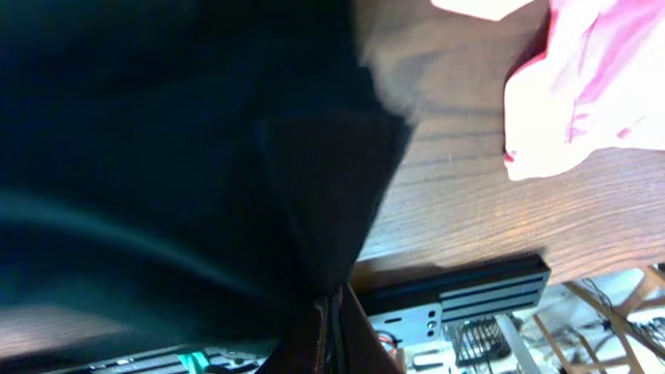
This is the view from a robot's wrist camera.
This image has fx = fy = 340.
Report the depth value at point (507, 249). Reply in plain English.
Approximately 29.9 centimetres.
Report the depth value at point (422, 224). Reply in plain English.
Approximately 26.7 centimetres.
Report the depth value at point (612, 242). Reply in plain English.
Approximately 31.2 centimetres.
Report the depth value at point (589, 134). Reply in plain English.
Approximately 19.7 centimetres.
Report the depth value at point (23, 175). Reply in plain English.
Approximately 19.8 centimetres.
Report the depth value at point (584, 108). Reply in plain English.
Approximately 19.0 centimetres.
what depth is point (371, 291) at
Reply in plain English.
That's 31.3 centimetres.
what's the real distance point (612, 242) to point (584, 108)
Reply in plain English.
My estimate is 19.7 centimetres.
